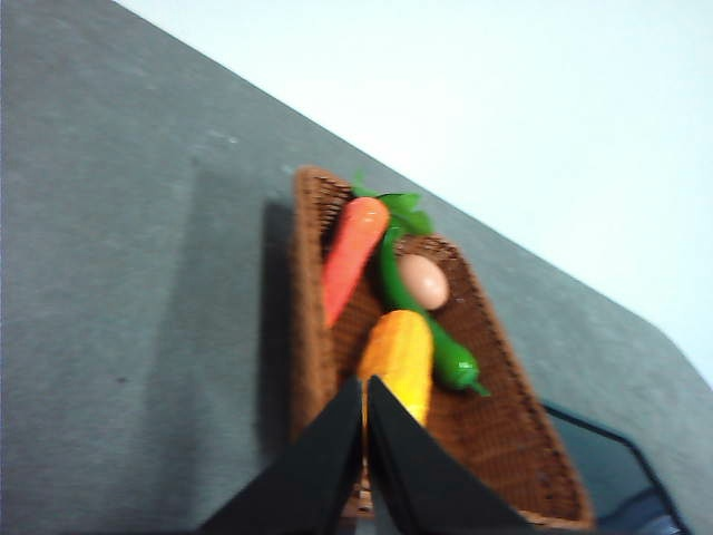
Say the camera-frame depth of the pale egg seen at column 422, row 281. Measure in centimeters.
44.9 centimeters.
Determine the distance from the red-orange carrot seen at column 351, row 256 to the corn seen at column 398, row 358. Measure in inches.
4.1 inches.
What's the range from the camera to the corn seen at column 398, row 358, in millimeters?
309 millimeters.
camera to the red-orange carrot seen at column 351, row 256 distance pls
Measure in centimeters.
38.5 centimeters.
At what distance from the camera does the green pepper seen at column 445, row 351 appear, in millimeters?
389 millimeters.
